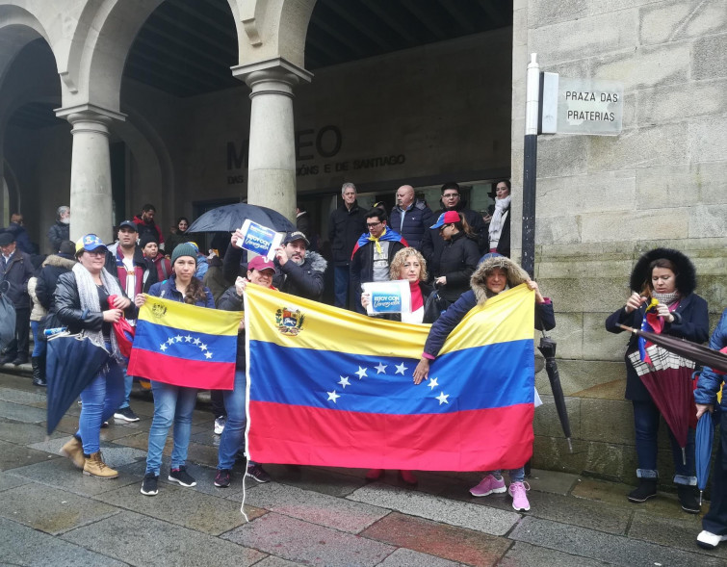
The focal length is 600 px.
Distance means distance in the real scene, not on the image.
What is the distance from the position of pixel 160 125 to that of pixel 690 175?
44.7ft

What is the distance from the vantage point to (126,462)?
5.45 meters

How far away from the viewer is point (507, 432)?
4484 millimetres

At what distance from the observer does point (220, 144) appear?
1562cm

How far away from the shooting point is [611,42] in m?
5.46

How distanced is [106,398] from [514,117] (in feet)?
15.1

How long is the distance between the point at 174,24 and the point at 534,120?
9512 mm

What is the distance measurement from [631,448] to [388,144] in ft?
30.1

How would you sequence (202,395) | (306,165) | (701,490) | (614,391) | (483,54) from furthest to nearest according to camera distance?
(306,165)
(483,54)
(202,395)
(614,391)
(701,490)

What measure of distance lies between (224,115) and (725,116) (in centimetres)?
1271

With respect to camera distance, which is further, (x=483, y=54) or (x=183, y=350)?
(x=483, y=54)

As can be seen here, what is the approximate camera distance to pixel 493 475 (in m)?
4.80

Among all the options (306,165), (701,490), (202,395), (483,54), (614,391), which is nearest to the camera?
(701,490)

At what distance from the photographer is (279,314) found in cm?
493

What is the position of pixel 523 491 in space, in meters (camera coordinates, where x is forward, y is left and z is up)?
(4.55, -1.20, -1.56)

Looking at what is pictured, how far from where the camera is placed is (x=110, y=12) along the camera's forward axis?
938cm

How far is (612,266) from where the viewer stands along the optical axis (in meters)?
5.39

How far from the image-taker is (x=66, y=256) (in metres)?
8.00

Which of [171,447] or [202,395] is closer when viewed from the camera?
[171,447]

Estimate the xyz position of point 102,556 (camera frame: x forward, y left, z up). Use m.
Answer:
(3.62, 1.56, -1.64)

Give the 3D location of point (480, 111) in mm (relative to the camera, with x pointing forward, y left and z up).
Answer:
(11961, -2324, 3409)

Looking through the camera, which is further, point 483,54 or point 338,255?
point 483,54

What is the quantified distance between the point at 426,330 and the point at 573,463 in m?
1.96
